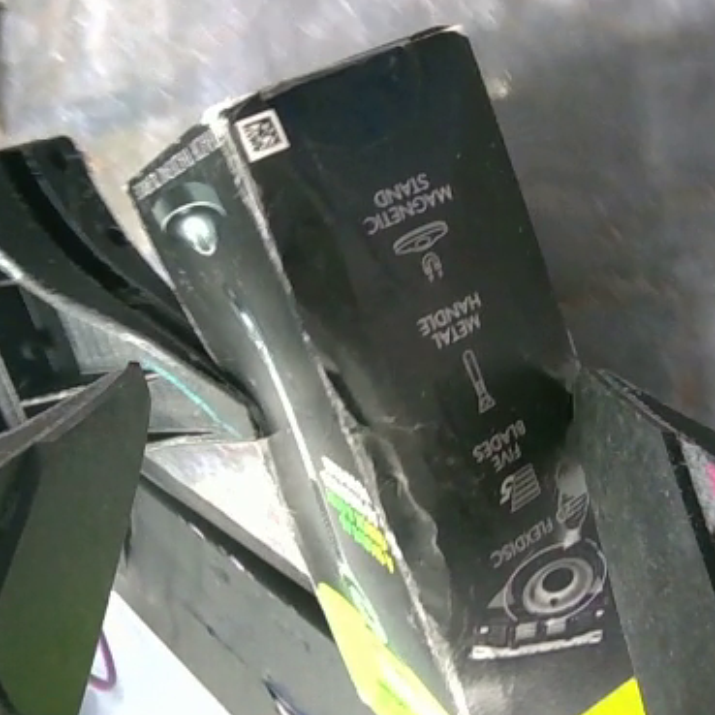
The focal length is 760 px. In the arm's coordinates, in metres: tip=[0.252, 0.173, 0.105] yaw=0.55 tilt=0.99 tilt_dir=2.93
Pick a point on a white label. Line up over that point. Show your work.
White label: pixel (262, 134)
Where the gripper would land: (609, 297)
Offset right in the image ≈ -0.002 m
Offset up in the image ≈ 0.050 m
Image right, in the arm's axes = (cos(yaw), sin(yaw)) = (cos(0.55), sin(0.55)) = (0.853, 0.523)
Image up, in the arm's axes = (-sin(yaw), cos(yaw)) = (-0.523, 0.853)
Move = offset right · image right + offset up · image up = -0.002 · (0.853, 0.523) + 0.050 · (-0.523, 0.853) = (-0.028, 0.042) m
Target = tip + move = (0.252, 0.173) + (-0.028, 0.042) = (0.224, 0.215) m
Distance to move = √((-0.028)² + 0.042²) = 0.050 m
Lined up already (within 0.02 m)? 0.050 ≥ 0.02, so no
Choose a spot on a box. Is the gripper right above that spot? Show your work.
Box: pixel (340, 225)
Where the gripper would land: (609, 297)
Offset right in the image ≈ 0.004 m
Offset up in the image ≈ 0.033 m
Image right, in the arm's axes = (cos(yaw), sin(yaw)) = (cos(0.55), sin(0.55)) = (0.853, 0.523)
Image up, in the arm's axes = (-sin(yaw), cos(yaw)) = (-0.523, 0.853)
Move = offset right · image right + offset up · image up = 0.004 · (0.853, 0.523) + 0.033 · (-0.523, 0.853) = (-0.014, 0.030) m
Target = tip + move = (0.252, 0.173) + (-0.014, 0.030) = (0.238, 0.203) m
Distance to move = √((-0.014)² + 0.030²) = 0.033 m
Lined up (within 0.02 m)? 0.033 ≥ 0.02, so no
